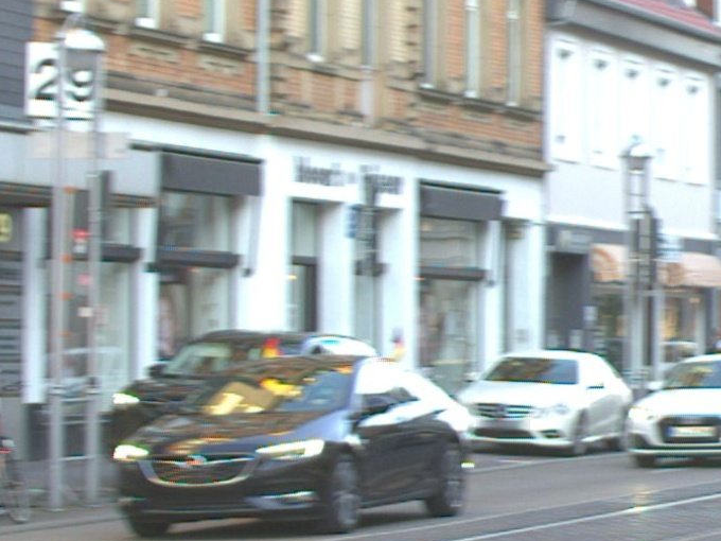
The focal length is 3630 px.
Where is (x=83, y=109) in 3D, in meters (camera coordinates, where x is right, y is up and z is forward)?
(-3.03, 1.75, 40.13)

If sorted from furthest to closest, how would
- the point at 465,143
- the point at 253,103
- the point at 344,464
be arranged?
1. the point at 465,143
2. the point at 253,103
3. the point at 344,464

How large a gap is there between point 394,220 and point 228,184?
216 cm

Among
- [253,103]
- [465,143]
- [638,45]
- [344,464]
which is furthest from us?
[638,45]

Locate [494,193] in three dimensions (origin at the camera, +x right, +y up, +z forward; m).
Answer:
(2.10, 1.20, 57.03)

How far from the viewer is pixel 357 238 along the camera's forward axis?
51.9 m

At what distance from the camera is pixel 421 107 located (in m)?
53.6

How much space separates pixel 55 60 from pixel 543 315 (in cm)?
2106

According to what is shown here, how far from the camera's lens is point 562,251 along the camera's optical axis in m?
61.4

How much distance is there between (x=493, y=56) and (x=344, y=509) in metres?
29.0

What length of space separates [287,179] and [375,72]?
383 cm

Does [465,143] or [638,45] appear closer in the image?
[465,143]

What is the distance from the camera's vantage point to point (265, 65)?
48172mm

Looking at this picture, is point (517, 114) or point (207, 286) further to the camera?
point (517, 114)

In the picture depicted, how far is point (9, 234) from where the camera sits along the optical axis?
4063 centimetres

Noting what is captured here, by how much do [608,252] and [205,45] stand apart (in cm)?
1951

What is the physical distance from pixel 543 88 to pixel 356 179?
10.7 m

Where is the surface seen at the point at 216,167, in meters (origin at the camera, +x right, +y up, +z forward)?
(-1.80, 1.29, 46.05)

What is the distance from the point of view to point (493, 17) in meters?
57.7

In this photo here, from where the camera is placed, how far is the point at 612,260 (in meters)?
64.6

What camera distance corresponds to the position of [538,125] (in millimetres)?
59769

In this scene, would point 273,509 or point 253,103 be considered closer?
point 273,509

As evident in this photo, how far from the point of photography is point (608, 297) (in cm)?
6458
